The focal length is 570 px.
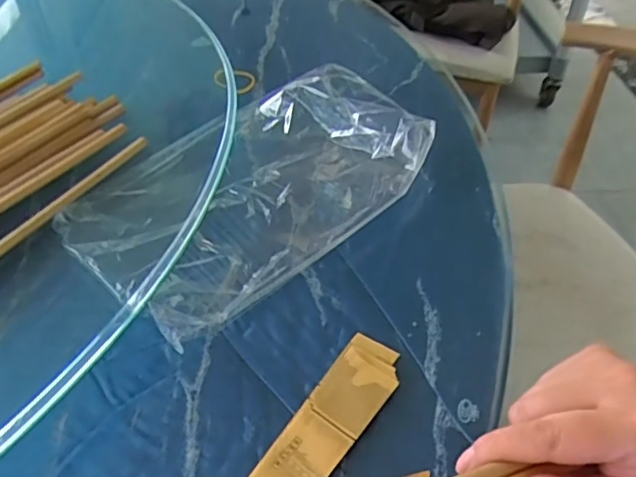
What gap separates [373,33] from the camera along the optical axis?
0.69m

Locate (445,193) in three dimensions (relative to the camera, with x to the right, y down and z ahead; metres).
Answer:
(0.106, -0.038, 0.474)

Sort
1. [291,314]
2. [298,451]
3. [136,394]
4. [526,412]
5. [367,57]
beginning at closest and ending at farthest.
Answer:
[526,412]
[298,451]
[136,394]
[291,314]
[367,57]

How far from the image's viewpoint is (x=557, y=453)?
0.24 m

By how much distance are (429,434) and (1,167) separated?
14.34 inches

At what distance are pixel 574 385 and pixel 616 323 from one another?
0.59 m

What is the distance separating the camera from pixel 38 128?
465 millimetres

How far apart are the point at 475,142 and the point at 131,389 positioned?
0.36 meters

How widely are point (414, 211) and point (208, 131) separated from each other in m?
0.19

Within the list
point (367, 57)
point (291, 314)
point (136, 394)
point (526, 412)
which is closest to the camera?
point (526, 412)

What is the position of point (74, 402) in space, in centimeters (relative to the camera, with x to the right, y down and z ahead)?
(-14.4, 9.7, 33.8)

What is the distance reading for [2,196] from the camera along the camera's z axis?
422 millimetres

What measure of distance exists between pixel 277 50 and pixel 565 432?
0.55 m

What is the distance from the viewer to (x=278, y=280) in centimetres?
39.9

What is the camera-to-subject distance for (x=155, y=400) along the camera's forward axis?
339mm

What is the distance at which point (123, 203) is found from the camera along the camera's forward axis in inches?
17.41

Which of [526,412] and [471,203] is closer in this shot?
[526,412]

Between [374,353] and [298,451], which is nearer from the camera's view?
[298,451]

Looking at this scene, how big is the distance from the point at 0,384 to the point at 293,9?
22.77 inches

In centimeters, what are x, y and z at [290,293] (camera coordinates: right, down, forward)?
(-1.9, 3.8, 39.7)

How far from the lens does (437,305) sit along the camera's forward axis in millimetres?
387

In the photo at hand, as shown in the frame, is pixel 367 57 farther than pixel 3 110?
Yes

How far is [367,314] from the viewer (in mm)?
383
